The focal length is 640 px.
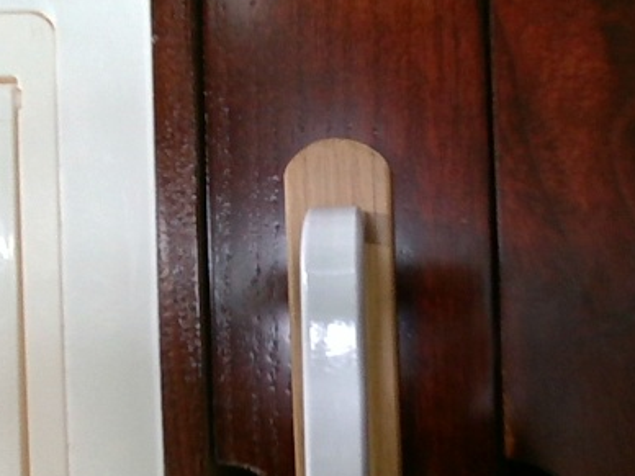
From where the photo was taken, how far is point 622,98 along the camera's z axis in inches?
6.67

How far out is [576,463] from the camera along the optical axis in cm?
16.3

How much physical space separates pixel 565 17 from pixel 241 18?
0.090 metres

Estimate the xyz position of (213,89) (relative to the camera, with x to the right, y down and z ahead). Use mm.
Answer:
(-29, -42, 188)

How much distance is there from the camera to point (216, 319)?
0.183 meters

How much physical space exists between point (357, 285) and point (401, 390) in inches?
1.68

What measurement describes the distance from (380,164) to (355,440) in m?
0.075

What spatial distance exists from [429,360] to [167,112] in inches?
4.00

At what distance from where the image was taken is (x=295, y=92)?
184 mm

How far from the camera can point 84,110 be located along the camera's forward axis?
19.4 cm

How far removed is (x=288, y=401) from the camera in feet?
0.584

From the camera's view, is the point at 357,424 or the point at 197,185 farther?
the point at 197,185

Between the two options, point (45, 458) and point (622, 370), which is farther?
point (45, 458)

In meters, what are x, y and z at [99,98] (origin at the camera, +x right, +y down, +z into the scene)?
(-0.062, -0.039, 0.194)

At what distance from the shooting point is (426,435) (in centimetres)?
17.1

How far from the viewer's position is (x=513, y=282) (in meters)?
0.170

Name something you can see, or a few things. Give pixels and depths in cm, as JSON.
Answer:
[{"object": "handle bar", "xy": [337, 452], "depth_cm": 14.4}]

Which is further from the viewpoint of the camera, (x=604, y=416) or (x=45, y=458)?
(x=45, y=458)
